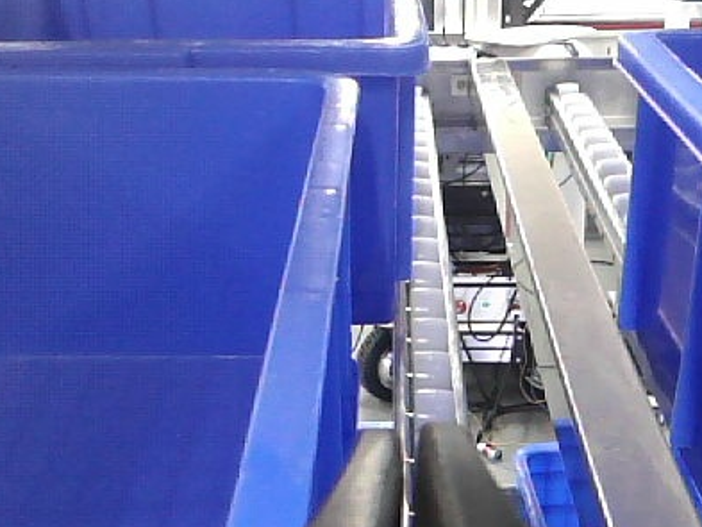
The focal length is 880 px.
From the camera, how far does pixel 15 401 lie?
18.08 inches

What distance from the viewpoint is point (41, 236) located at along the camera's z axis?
455 mm

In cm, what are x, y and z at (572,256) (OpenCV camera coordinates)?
(11.9, -0.4, 46.5)

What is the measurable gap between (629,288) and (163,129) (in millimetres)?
260

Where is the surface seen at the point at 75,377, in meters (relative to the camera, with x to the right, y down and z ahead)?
(-0.143, 0.060, 0.473)

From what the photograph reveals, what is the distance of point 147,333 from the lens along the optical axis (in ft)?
1.57

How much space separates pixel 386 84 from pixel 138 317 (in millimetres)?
178

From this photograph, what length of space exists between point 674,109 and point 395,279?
212 mm

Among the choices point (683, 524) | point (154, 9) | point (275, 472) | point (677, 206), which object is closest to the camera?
point (275, 472)

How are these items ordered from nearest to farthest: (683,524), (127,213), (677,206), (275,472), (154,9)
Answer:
(275,472)
(683,524)
(677,206)
(127,213)
(154,9)

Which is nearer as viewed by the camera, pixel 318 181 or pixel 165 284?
pixel 318 181

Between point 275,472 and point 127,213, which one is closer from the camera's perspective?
point 275,472

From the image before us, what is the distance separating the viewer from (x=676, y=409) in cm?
38.8

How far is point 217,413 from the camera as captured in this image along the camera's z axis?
441mm

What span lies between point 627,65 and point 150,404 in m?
0.29

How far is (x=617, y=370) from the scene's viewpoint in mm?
366

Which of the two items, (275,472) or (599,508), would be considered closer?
(275,472)

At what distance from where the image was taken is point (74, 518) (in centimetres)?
38.5

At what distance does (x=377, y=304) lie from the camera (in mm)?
519

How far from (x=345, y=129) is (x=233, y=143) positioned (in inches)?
3.67

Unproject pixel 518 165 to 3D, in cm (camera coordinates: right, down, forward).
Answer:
(12.0, -7.1, 62.5)

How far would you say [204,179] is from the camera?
1.432 ft

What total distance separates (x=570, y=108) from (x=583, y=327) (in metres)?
0.55
